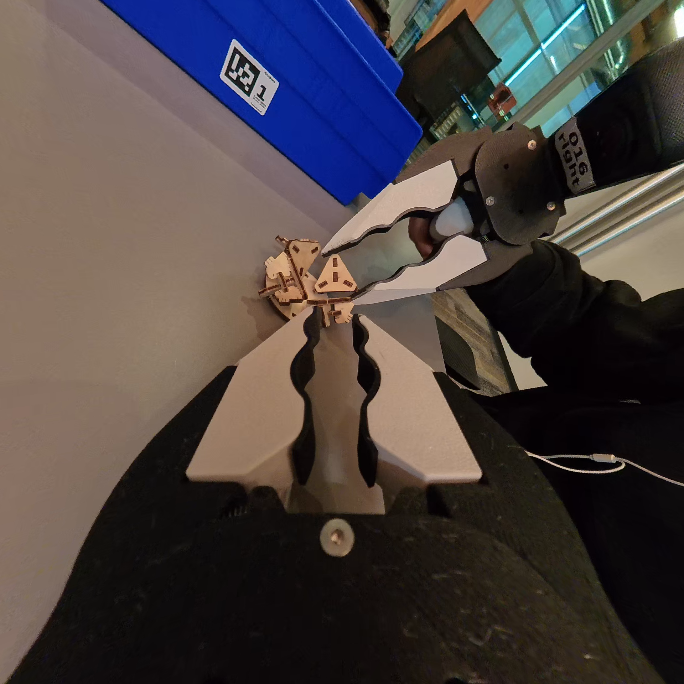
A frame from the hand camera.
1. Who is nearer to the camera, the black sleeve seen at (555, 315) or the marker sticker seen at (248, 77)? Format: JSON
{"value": "marker sticker"}
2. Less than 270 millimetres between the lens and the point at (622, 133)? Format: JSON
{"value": true}
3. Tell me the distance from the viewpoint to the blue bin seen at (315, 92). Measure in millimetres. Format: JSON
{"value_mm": 237}
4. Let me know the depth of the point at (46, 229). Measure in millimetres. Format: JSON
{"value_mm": 122}
